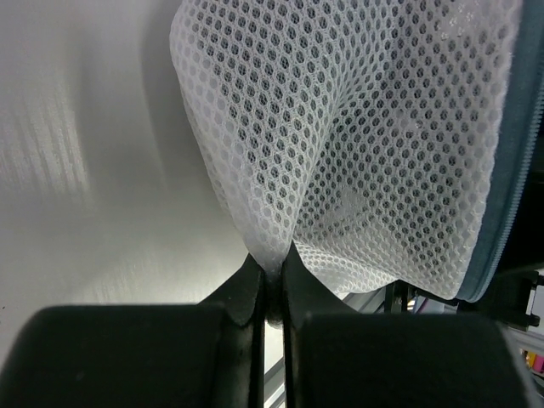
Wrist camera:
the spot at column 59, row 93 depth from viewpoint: 4.3 inches
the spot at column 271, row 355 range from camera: 4.1 inches
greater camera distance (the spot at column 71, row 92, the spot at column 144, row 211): the spot at column 144, row 211
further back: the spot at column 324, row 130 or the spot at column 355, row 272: the spot at column 355, row 272
